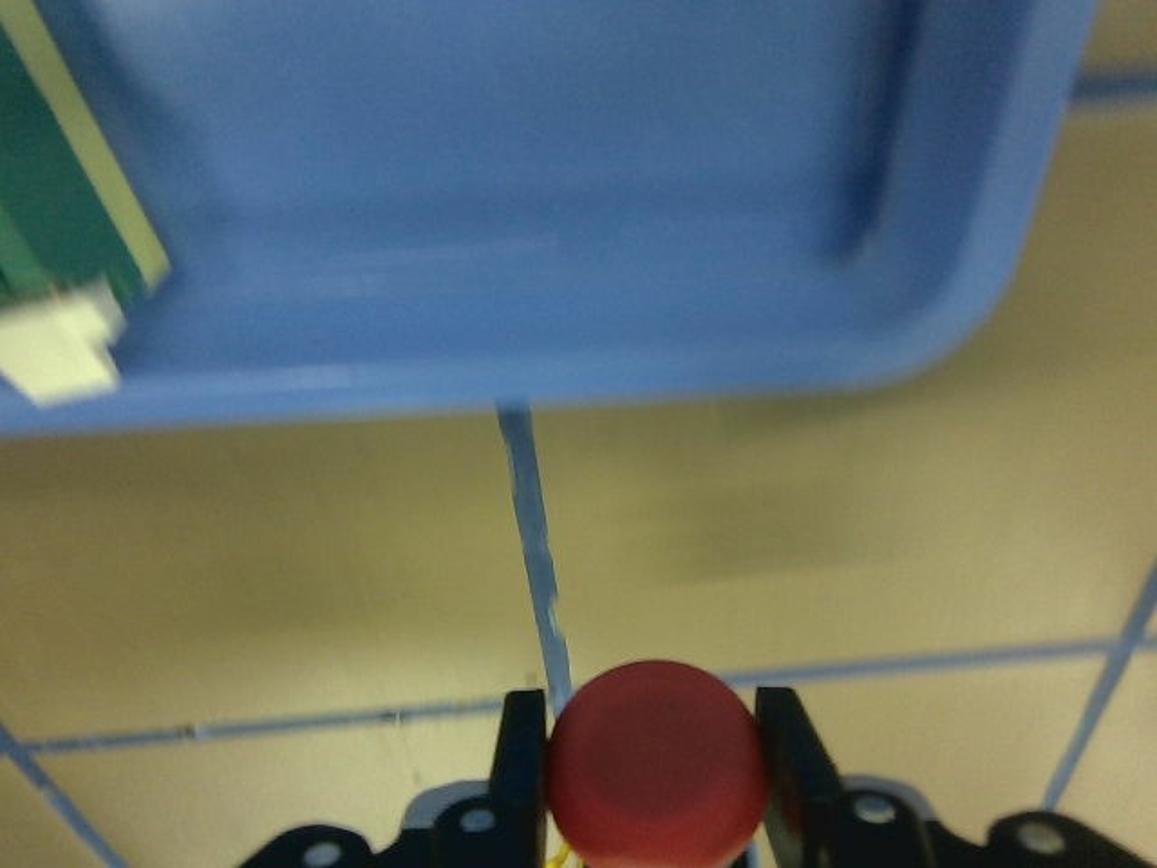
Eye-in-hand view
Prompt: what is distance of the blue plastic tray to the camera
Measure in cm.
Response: about 21.8 centimetres

